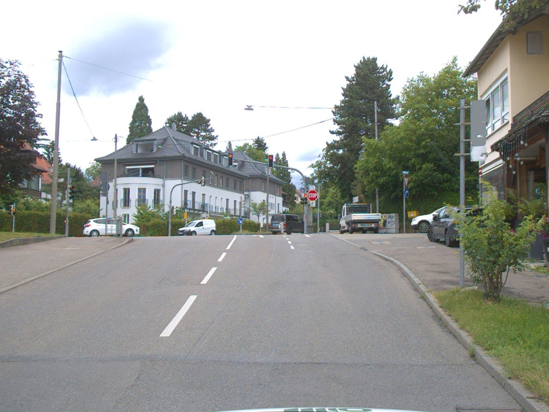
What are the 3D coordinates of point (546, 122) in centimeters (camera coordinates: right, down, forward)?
(785, -229, 1564)

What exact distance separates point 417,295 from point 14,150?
21.5 meters

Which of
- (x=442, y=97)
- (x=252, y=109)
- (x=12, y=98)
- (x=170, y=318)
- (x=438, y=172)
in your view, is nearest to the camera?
(x=170, y=318)

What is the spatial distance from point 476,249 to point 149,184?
215 feet

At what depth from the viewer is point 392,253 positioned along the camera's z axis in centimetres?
1835

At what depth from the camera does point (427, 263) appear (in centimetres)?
1462

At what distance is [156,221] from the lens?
6030 cm

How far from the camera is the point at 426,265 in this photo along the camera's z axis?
1418cm

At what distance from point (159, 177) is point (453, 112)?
43.2m

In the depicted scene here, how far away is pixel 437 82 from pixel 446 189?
7657mm

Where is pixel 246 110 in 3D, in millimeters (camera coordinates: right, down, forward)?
(-1614, -5342, 32532)

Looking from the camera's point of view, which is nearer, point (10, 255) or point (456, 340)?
point (456, 340)

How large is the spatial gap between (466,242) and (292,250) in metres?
11.8

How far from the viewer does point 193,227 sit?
188ft

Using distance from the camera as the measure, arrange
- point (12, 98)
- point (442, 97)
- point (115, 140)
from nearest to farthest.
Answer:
point (12, 98) < point (442, 97) < point (115, 140)

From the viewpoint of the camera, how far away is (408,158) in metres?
38.7

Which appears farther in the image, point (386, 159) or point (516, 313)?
point (386, 159)

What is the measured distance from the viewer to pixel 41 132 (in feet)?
87.7

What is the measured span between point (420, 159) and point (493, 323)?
32.0 meters

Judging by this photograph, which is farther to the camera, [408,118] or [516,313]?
[408,118]

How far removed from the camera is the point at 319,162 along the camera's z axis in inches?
2197

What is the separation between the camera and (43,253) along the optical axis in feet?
64.2

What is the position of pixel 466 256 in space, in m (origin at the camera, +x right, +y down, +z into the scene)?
(2.78, 0.70, 7.92)
